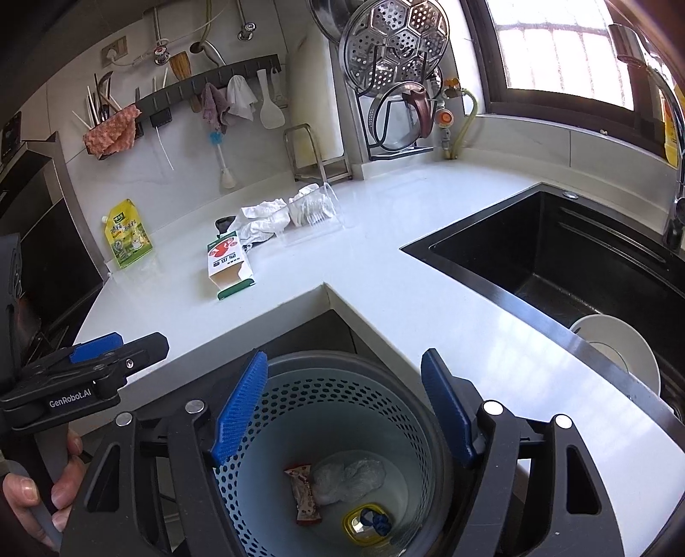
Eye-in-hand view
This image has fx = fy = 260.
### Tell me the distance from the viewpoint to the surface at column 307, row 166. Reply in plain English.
I'd estimate 26.3 in.

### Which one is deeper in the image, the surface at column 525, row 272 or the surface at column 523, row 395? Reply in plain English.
That would be the surface at column 525, row 272.

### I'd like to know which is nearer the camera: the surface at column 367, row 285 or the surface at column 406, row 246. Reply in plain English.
The closer one is the surface at column 367, row 285.

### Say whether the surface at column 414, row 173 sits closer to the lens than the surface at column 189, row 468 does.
Nope.

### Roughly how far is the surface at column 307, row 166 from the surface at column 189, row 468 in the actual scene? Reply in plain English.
roughly 29.1 in

